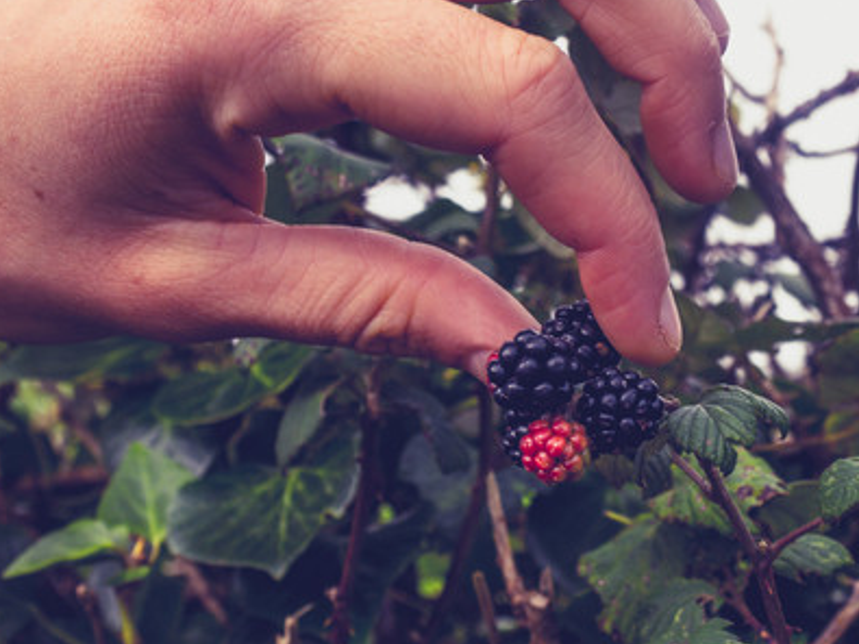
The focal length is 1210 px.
Input: How far should the jaws open to grab the berry cluster @ <568, 397> in metres?
Output: 0.029 m
Input: Does the blackberry @ <618, 410> measure less than 0.03 m from side to side?
Output: Yes
Input: Which is the more faraway one, the green leaf @ <257, 514> or the berry cluster @ <568, 397>?
Output: The green leaf
Input: What's the camera depth reading for the blackberry @ <618, 410> in metres?
Output: 0.201 m
